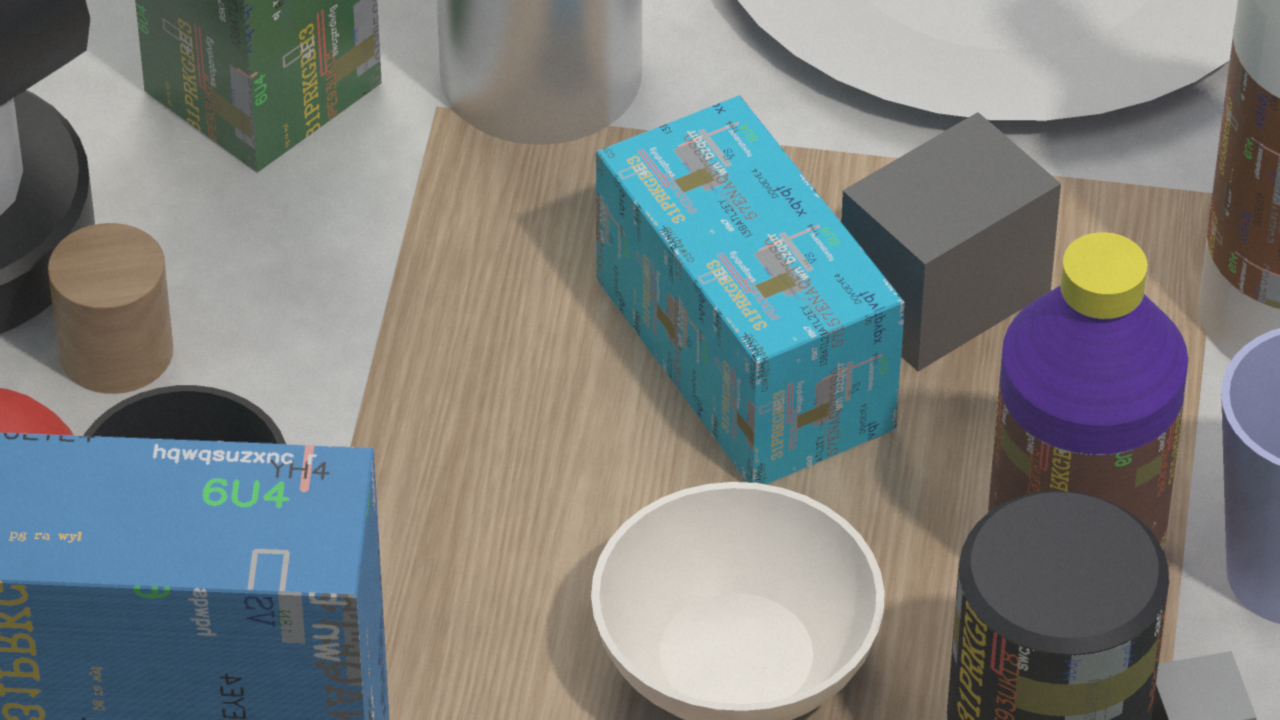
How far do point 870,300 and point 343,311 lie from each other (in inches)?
8.93

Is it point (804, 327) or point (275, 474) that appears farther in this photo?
point (804, 327)

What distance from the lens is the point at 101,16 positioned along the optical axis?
206.4 cm

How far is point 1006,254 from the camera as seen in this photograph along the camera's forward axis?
6.302ft

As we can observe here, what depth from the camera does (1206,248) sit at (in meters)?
1.93

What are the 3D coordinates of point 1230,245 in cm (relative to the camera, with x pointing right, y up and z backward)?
(22.8, 4.4, -189.8)

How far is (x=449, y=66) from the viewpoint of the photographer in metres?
2.01

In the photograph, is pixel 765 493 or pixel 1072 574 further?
pixel 765 493

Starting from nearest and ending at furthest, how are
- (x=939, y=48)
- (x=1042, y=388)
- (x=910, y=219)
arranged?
(x=1042, y=388), (x=910, y=219), (x=939, y=48)

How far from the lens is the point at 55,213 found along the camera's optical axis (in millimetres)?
1941

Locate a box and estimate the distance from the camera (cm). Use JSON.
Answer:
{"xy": [748, 291], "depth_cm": 185.9}

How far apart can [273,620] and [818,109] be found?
0.51m

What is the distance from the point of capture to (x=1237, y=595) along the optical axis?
1856 mm

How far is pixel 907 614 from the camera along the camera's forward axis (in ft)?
6.08

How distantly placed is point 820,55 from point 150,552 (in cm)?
52.2

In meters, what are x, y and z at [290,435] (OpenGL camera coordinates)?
(-0.136, -0.029, -1.911)

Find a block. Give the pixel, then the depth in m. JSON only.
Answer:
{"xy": [957, 234], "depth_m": 1.896}

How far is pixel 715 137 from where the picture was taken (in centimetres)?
191.3

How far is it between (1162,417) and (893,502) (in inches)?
5.85
